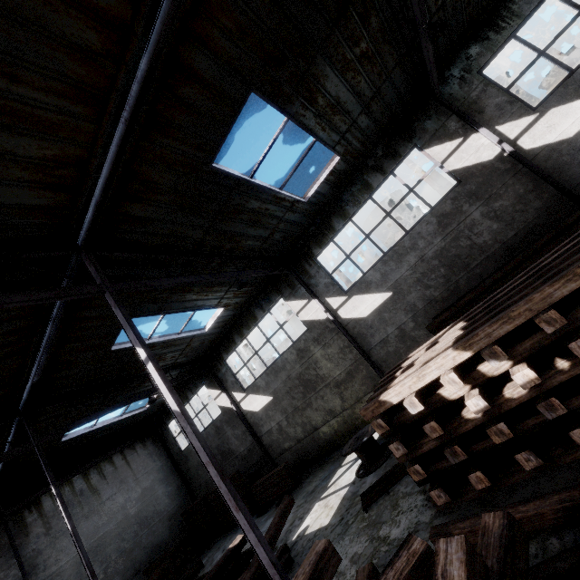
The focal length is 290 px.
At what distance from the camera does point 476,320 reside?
5254 millimetres

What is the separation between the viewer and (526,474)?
430 cm

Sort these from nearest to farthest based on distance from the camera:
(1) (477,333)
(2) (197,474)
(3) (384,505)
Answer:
(1) (477,333) → (3) (384,505) → (2) (197,474)

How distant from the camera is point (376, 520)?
6.16 m

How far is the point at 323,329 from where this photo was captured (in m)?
12.7

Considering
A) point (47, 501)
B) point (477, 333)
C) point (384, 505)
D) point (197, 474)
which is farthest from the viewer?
point (197, 474)

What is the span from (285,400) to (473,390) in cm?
1088

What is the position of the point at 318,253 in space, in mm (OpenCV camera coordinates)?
(1227, -1578, 12469)

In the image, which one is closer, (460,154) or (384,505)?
(384,505)

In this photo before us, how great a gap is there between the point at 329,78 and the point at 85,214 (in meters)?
6.60

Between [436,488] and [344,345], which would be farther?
[344,345]

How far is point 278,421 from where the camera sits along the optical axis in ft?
48.0

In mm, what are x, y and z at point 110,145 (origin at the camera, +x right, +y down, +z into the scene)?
(-3441, -2765, 5547)

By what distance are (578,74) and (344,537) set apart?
13153 mm

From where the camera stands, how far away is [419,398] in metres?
4.86

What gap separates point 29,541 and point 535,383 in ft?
69.9

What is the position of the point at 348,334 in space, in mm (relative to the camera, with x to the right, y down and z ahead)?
(2420, 1857, 12008)

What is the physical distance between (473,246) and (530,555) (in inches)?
326

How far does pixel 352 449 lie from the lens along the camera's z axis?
341 inches

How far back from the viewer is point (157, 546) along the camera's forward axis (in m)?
16.3

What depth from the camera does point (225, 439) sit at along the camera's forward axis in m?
16.9

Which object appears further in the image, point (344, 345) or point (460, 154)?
point (344, 345)

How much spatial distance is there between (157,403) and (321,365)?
39.1 feet
